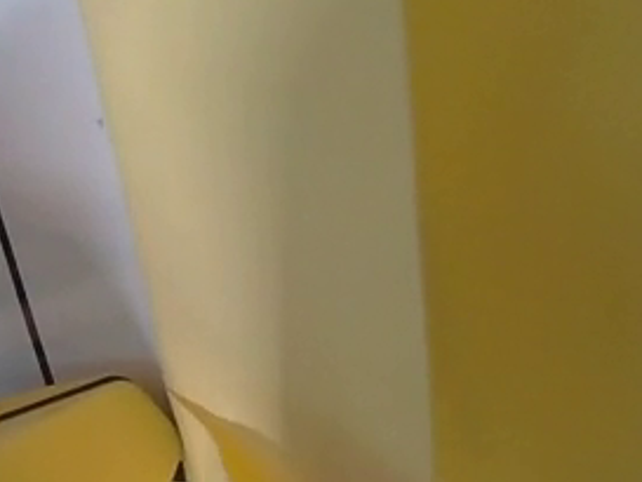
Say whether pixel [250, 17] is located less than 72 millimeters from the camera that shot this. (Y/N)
N
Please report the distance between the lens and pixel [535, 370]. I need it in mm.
97 millimeters
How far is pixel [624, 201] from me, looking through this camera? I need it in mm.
86 millimeters
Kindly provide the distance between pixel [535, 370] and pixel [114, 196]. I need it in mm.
75 millimeters
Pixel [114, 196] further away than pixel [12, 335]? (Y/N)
N
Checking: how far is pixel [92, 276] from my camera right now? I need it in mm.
155 millimeters
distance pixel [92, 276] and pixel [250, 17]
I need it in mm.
66 millimeters
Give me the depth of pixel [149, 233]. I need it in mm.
138 millimeters
